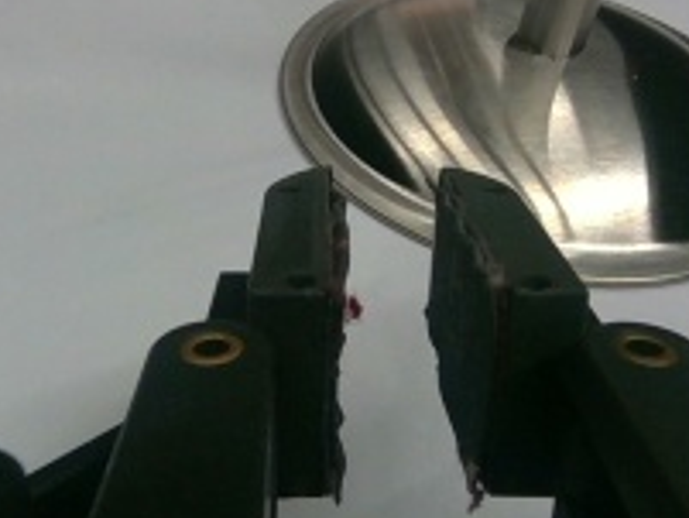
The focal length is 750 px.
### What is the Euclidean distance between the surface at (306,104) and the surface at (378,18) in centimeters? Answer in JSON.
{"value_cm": 5.1}

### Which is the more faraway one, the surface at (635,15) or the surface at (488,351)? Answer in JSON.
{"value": "surface at (635,15)"}

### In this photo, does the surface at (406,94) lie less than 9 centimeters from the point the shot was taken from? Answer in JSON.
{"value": false}

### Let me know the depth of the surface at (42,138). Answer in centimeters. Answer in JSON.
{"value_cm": 18.9}

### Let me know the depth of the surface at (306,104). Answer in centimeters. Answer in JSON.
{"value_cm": 20.3}

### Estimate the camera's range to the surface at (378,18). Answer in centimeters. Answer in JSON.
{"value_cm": 23.4}

